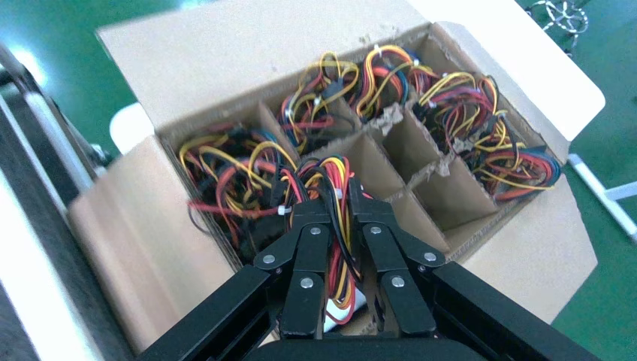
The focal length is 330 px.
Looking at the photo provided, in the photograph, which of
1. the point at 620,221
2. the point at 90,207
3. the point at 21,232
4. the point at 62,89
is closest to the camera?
the point at 21,232

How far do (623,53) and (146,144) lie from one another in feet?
10.138

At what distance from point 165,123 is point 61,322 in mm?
179

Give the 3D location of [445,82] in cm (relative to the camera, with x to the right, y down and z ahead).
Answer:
(14.7, -11.8, 37.7)

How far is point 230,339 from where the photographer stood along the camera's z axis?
0.288 feet

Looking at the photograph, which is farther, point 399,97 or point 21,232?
point 399,97

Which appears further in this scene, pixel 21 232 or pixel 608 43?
pixel 608 43

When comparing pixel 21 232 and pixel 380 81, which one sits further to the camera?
pixel 380 81

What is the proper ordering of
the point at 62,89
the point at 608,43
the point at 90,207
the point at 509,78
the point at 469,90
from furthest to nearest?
the point at 608,43 → the point at 62,89 → the point at 509,78 → the point at 469,90 → the point at 90,207

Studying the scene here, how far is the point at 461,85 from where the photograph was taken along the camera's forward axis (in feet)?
1.279

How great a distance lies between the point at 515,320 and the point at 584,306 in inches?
75.57

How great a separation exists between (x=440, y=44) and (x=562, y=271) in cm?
32.0

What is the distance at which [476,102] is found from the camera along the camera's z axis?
38.9 centimetres

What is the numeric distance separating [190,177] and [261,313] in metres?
0.233

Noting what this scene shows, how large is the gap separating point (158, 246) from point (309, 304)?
0.246 meters

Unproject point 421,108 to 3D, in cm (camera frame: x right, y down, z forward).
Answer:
(12.4, -9.2, 39.5)

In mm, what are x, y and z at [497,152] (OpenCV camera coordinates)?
(202, -36, 367)

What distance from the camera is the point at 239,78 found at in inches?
13.32

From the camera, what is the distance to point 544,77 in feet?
2.953

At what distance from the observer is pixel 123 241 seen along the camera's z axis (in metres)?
0.305

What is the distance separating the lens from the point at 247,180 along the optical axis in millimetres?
290

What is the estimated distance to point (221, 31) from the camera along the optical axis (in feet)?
1.162

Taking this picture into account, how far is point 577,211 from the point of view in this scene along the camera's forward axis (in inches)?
15.79
